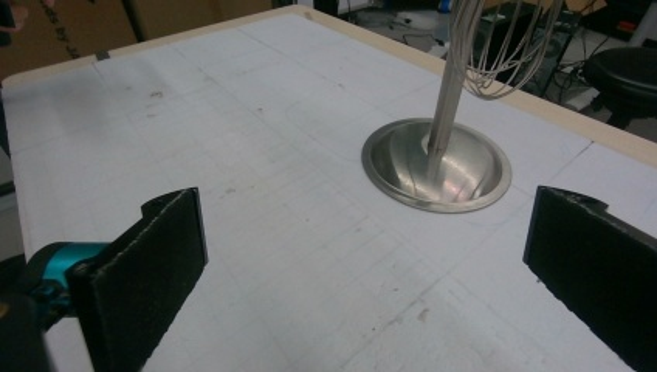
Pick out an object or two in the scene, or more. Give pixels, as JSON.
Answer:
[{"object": "whisk wires", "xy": [496, 47]}]

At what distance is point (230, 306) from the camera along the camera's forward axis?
0.236 m

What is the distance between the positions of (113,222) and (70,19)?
1.828m

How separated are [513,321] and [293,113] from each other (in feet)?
1.023

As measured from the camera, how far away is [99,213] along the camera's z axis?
0.303 meters

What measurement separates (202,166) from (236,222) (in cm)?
9.2

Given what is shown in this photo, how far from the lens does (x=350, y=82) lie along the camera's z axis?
474 mm

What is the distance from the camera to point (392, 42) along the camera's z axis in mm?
584

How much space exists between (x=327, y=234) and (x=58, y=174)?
11.41 inches

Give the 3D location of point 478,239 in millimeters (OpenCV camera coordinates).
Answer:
(121, 44, 272)

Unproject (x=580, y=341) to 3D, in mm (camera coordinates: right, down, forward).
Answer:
(160, 99, 213)

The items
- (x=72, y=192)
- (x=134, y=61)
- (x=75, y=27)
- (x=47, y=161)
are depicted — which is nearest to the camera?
(x=72, y=192)

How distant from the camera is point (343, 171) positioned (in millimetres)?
337

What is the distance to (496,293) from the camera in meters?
0.237

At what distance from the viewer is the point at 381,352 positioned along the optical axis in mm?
211

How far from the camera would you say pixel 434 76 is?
481mm

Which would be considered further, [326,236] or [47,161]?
[47,161]

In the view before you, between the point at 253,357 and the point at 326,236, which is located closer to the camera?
the point at 253,357
